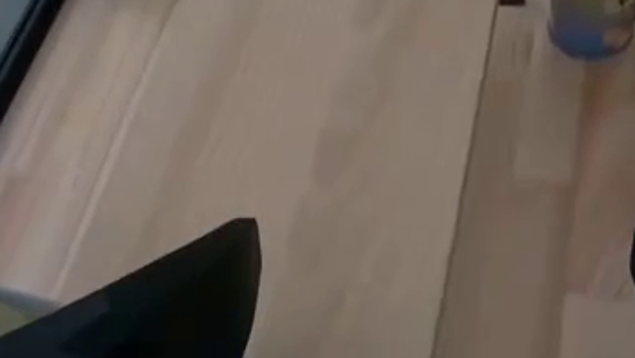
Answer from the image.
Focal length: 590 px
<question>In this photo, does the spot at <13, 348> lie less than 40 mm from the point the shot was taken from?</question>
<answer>no</answer>
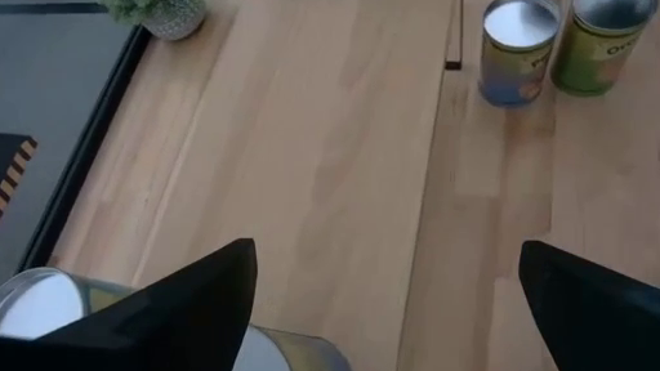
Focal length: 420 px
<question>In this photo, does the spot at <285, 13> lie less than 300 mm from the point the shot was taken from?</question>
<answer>no</answer>
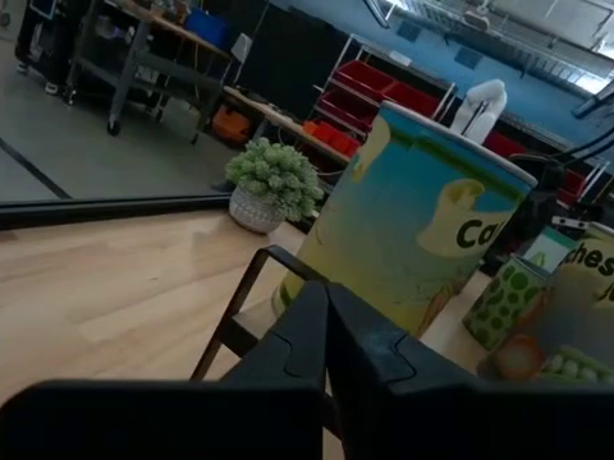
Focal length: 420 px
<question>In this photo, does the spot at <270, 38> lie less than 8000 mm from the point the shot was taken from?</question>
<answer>yes</answer>
